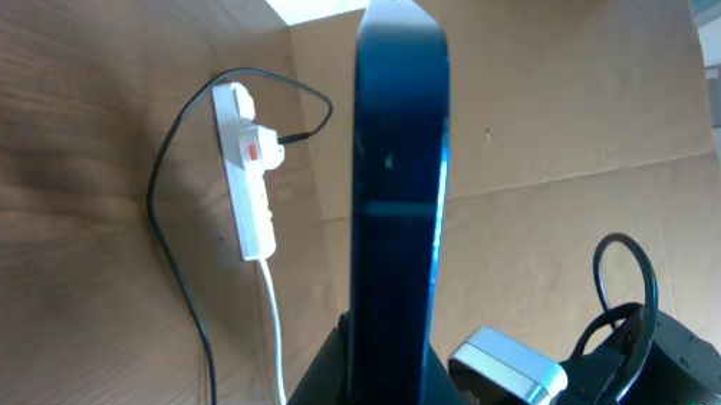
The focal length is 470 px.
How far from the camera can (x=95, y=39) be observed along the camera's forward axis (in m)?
0.348

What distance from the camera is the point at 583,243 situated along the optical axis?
86.9 centimetres

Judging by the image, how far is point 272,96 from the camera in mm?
777

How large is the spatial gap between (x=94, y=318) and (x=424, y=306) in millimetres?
308

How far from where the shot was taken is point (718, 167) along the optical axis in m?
0.805

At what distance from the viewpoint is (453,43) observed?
34.87 inches

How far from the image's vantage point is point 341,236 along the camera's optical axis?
1001 mm

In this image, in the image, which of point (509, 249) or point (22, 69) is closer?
point (22, 69)

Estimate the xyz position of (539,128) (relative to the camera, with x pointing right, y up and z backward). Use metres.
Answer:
(0.340, 0.140, -0.866)

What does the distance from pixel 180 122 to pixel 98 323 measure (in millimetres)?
204

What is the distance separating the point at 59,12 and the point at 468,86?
0.710 m

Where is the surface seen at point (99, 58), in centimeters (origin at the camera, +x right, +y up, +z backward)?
(-19.4, 10.8, -35.1)

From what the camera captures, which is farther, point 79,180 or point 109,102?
point 109,102

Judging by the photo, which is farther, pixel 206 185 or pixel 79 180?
pixel 206 185

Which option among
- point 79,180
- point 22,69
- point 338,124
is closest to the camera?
point 22,69

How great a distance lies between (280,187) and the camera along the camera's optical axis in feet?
2.432

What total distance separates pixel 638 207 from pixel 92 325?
0.875 meters

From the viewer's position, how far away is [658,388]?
0.717 ft

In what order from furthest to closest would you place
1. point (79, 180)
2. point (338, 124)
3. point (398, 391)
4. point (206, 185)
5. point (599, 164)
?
point (338, 124), point (599, 164), point (206, 185), point (79, 180), point (398, 391)

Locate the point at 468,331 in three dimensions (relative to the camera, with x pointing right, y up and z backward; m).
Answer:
(0.220, -0.259, -0.939)

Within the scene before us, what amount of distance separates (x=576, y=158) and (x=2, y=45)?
0.848 m

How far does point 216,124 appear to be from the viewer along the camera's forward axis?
0.535m

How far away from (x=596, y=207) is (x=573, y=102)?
20.2 centimetres
